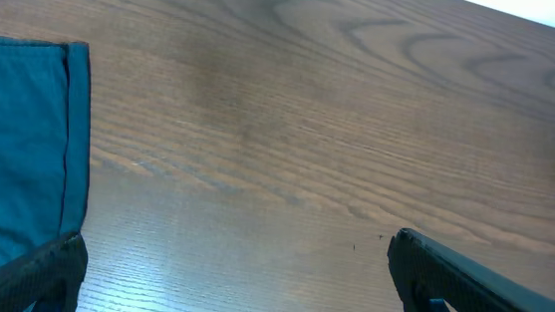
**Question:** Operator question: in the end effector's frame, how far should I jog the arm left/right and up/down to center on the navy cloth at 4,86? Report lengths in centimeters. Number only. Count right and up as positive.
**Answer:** -25.9, -3.7

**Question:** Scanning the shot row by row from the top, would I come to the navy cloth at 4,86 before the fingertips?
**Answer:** yes

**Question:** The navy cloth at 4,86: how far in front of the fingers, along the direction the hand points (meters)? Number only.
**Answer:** 0.269

